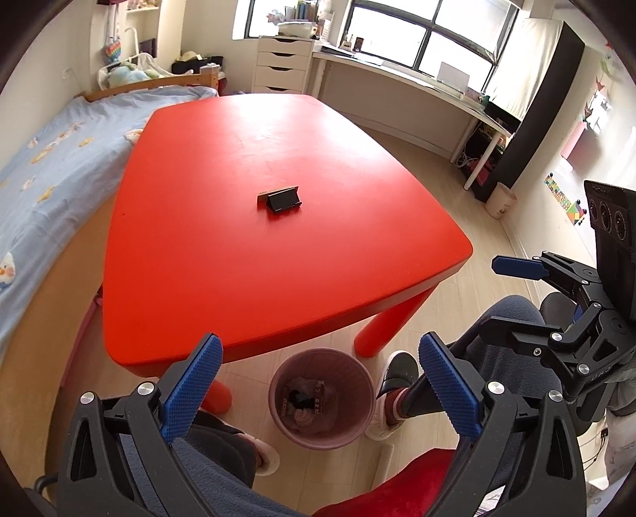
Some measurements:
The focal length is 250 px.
estimated depth of the point at column 150, row 94: 66.3 centimetres.
spatial distance the point at column 150, row 94 to the point at column 286, row 274: 113.4 centimetres.
line length the point at column 266, row 191 to the point at column 339, row 80: 190.8 centimetres.
camera depth of the point at column 319, row 158: 40.3 centimetres.
sensor-to-point at column 339, row 80 distance: 153.7 centimetres.
